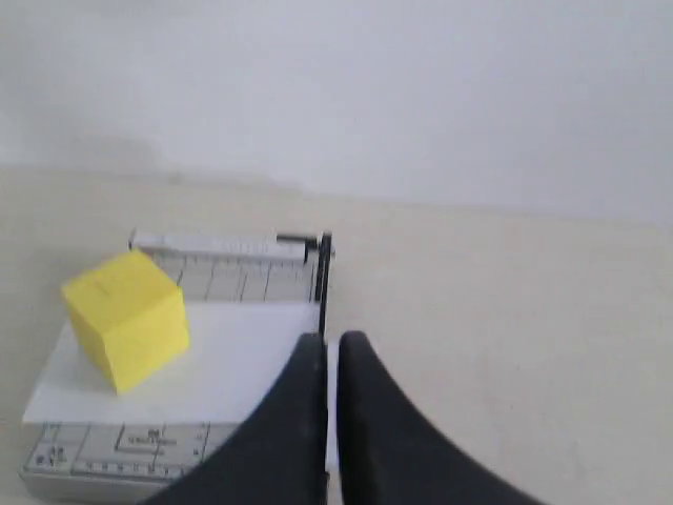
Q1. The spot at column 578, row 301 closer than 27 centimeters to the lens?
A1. no

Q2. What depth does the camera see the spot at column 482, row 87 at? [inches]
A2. Maybe 20.1 inches.

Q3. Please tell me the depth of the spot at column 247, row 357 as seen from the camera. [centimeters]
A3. Around 41.2 centimeters.

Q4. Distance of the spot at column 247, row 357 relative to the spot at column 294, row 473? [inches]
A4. Approximately 14.1 inches.

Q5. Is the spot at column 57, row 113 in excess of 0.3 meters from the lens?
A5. yes

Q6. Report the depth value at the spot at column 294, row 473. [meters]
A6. Somewhere near 0.066 meters.

